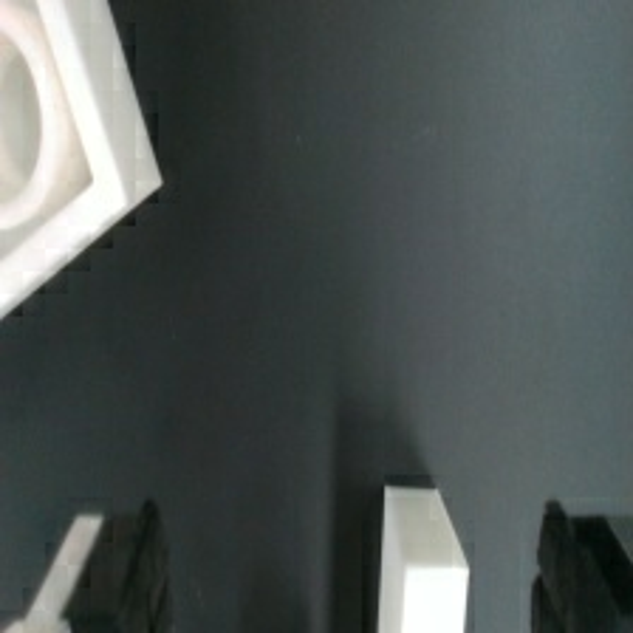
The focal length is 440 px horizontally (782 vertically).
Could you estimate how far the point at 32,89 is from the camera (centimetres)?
I'd say 13.5 cm.
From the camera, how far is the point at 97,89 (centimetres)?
Roughly 11.6 cm.
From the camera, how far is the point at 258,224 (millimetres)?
Depth: 151 mm.
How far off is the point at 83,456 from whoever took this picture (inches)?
About 6.2 in from the camera.
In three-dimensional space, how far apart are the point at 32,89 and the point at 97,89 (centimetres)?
Approximately 3.5 cm.
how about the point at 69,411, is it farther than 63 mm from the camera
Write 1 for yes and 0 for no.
1
